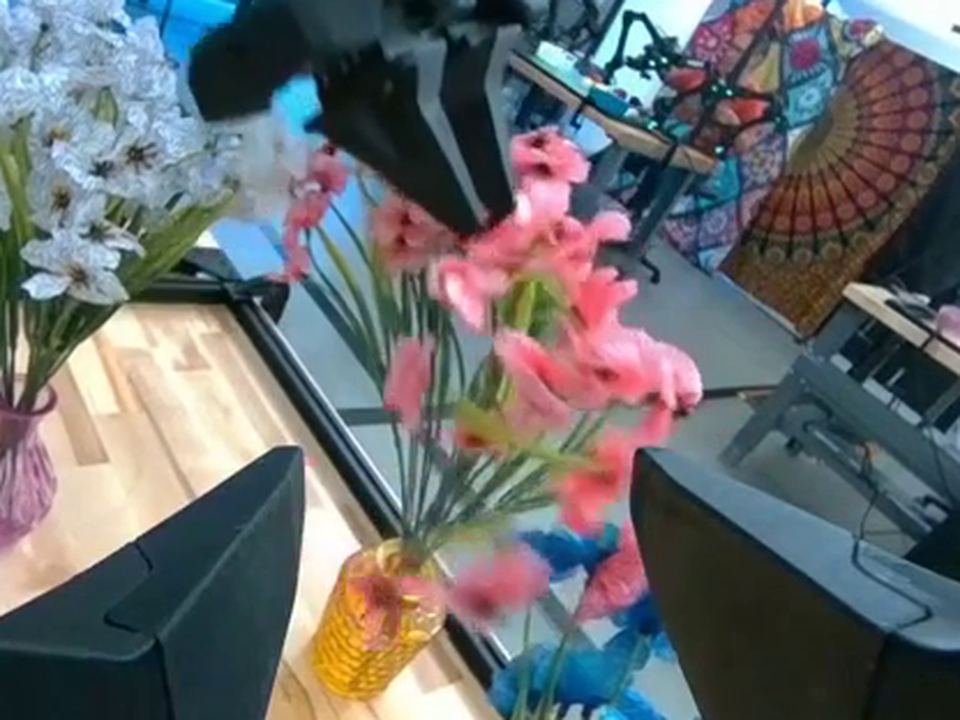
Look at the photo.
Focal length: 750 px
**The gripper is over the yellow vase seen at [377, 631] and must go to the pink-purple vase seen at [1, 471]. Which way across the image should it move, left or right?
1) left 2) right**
1)

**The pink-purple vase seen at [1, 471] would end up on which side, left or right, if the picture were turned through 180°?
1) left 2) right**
2)

